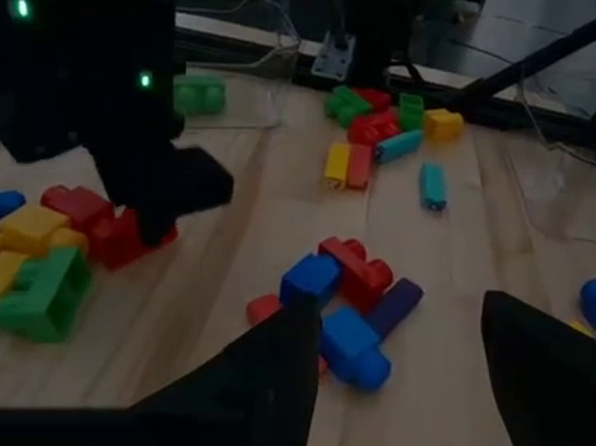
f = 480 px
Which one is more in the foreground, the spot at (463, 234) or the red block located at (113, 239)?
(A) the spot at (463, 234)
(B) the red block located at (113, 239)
B

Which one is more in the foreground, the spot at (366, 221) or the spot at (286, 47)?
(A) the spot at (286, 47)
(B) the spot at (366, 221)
B

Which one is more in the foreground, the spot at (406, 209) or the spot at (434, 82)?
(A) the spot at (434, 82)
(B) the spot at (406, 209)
B

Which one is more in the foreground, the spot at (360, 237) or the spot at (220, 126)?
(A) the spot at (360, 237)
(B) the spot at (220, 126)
A

